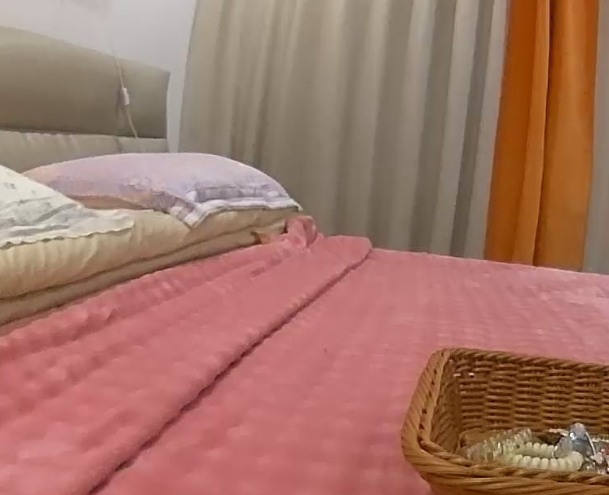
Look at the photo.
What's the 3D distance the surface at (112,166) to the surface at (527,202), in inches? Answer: Around 61.0 inches, point to point.
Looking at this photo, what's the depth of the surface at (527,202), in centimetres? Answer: I'd say 185.8 centimetres.
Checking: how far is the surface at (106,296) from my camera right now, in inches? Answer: 23.2 inches or so.
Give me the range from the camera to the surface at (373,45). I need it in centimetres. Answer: It's 199.2 centimetres away.
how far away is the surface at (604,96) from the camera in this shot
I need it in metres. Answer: I'd estimate 1.793 metres.
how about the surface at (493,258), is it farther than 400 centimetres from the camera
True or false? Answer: False
